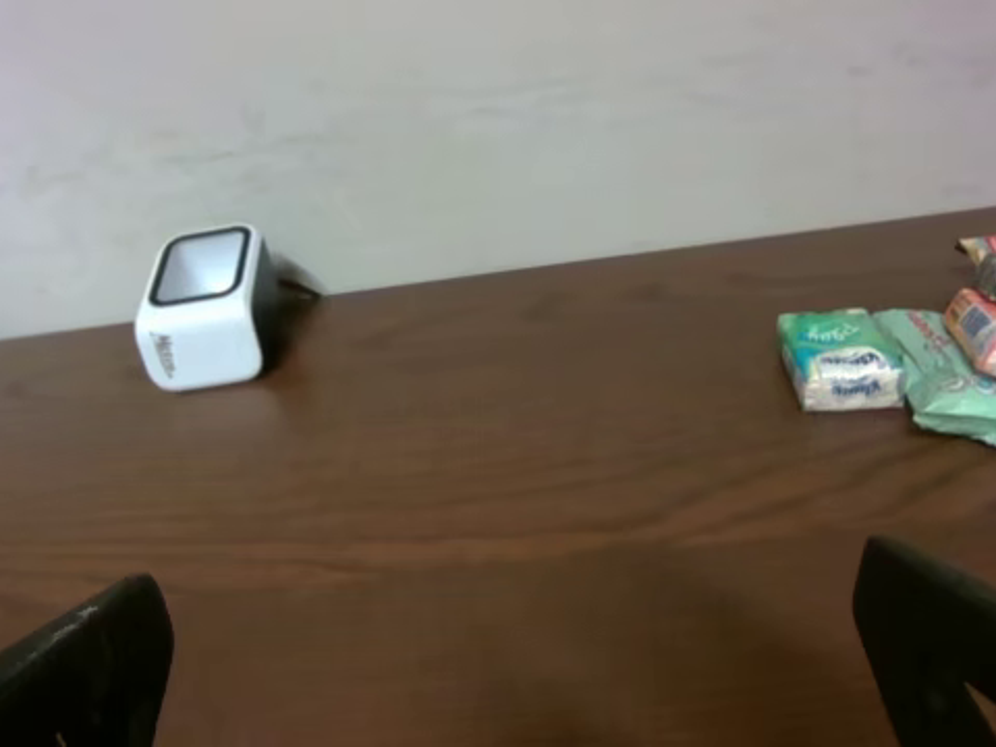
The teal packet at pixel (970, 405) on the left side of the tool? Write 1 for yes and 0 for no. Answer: 0
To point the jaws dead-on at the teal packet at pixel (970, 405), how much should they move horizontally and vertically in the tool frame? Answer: right by 24.0 cm and down by 8.5 cm
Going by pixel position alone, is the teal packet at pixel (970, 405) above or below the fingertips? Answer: above
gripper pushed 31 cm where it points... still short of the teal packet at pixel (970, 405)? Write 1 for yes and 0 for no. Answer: 0
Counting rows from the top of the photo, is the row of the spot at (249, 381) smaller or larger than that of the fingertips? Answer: smaller
